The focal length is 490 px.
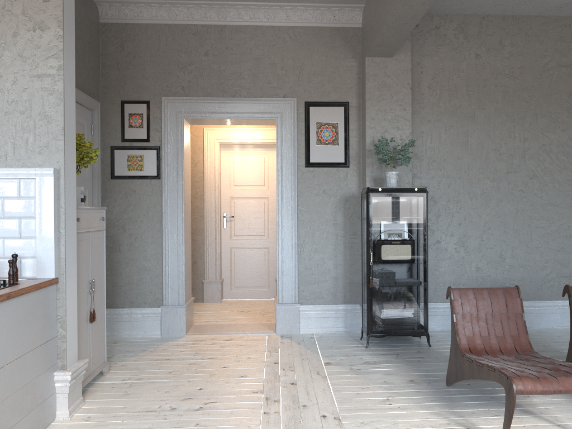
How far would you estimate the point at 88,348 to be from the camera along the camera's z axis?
137 inches

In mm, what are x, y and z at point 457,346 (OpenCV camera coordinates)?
(1004, 885, 3314)

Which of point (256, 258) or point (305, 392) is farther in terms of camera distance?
point (256, 258)

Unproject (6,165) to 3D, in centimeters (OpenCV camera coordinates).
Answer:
(-181, -30, 298)

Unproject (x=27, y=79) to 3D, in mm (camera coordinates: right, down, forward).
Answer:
(-1692, -814, 2986)

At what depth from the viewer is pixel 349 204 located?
511cm

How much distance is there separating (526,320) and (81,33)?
5.20 meters

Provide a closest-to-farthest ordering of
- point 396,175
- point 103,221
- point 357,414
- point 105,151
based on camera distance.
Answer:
1. point 357,414
2. point 103,221
3. point 396,175
4. point 105,151

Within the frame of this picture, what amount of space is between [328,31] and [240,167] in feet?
8.35

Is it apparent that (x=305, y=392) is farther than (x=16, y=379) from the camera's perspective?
Yes

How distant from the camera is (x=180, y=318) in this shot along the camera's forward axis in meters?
4.96

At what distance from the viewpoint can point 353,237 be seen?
5113 millimetres

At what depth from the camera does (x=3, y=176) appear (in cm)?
294

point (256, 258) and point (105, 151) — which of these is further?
point (256, 258)

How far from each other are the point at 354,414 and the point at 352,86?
3.28 metres

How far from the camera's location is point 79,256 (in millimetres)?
3331

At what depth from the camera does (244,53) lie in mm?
5026

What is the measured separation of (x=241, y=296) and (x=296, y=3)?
13.0 ft

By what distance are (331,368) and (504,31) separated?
388cm

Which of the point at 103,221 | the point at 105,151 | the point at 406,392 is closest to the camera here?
the point at 406,392

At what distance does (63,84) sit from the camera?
300cm

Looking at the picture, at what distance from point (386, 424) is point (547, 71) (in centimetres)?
416

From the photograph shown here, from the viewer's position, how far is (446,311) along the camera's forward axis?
16.9ft
